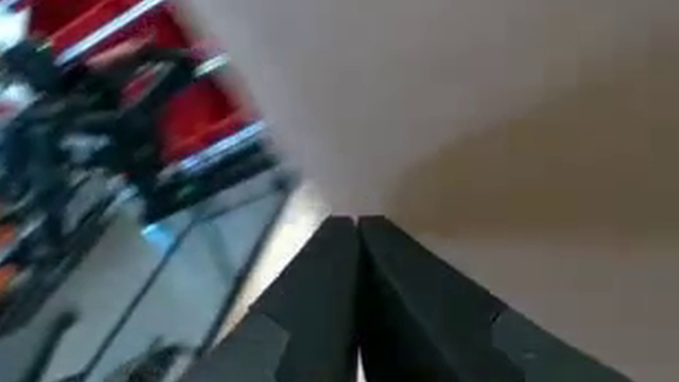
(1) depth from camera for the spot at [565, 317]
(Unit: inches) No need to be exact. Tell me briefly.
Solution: The spot at [565, 317] appears at a camera distance of 5 in.
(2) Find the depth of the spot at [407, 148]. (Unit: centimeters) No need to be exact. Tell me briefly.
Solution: The camera sees the spot at [407, 148] at a depth of 11 cm.
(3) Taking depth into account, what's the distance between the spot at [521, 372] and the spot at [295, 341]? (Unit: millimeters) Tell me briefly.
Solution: Straight-line distance, the spot at [521, 372] to the spot at [295, 341]: 20 mm.
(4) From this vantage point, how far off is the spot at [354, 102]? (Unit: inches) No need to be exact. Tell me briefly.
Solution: The spot at [354, 102] lies at roughly 4 in from the camera.
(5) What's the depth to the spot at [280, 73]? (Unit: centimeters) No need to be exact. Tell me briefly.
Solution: Measured from the camera, the spot at [280, 73] is 11 cm away.
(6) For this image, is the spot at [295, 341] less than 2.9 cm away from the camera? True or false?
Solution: False.
